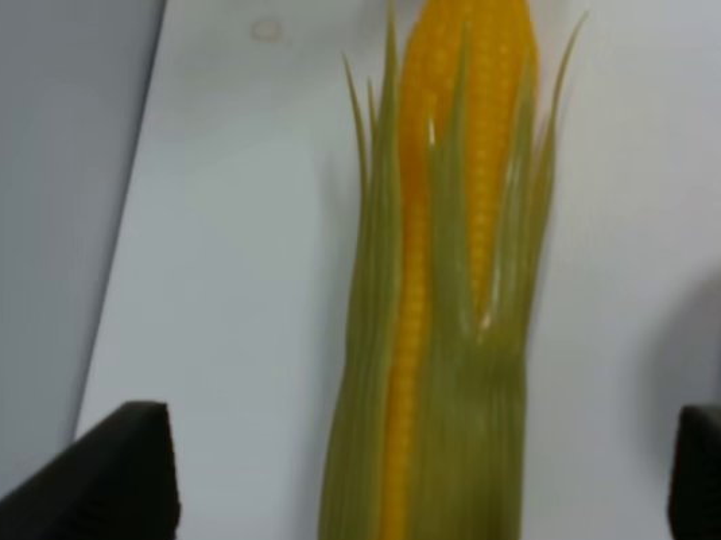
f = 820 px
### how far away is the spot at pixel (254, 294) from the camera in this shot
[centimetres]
25.5 centimetres.

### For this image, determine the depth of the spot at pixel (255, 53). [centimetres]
26.9 centimetres.

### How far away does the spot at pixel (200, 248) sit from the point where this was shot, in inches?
10.4 inches.

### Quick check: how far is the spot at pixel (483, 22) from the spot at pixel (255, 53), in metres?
0.090 metres.

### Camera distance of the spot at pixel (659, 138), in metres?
0.208 metres.

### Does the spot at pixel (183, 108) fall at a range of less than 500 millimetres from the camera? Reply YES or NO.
YES.

